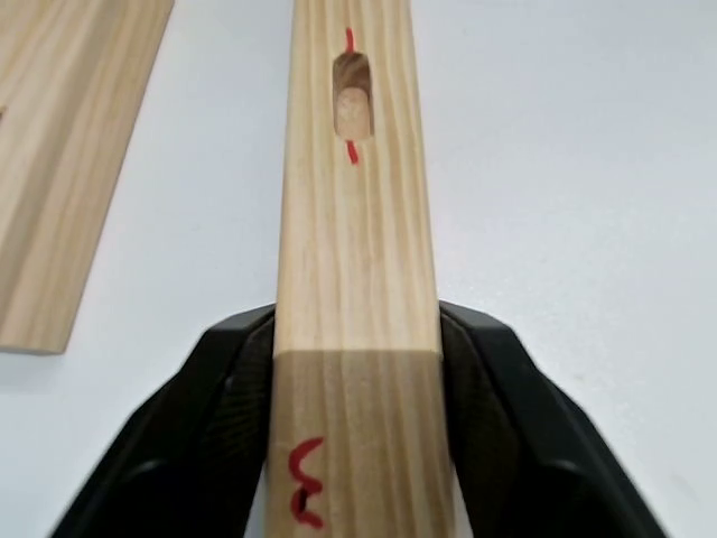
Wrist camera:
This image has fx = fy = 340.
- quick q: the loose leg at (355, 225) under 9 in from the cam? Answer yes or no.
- Yes.
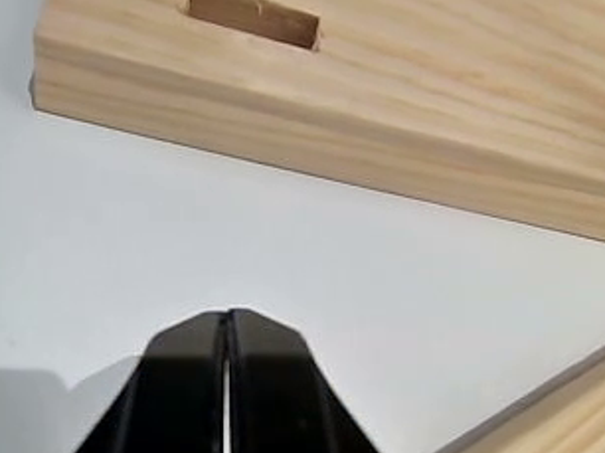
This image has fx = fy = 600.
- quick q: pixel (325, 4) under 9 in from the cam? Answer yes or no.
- Yes.
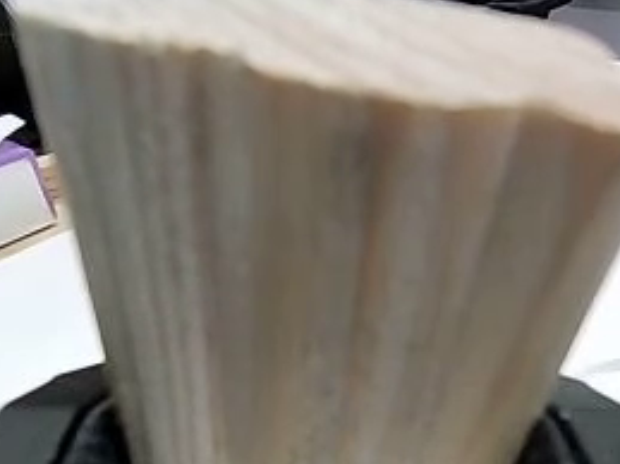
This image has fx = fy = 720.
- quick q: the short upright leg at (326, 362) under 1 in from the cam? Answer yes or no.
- No.
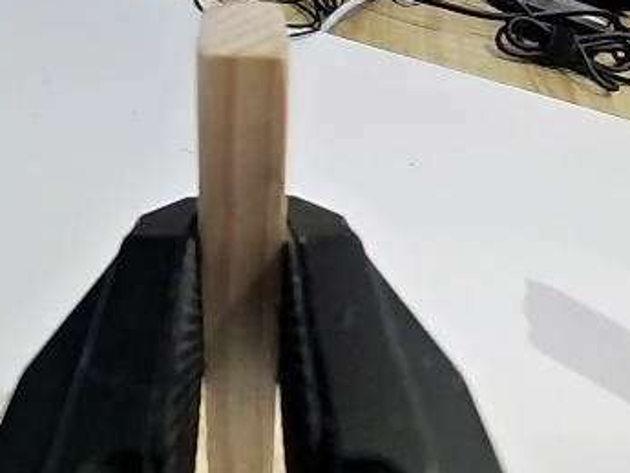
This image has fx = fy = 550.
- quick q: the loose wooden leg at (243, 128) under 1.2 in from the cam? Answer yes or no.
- No.
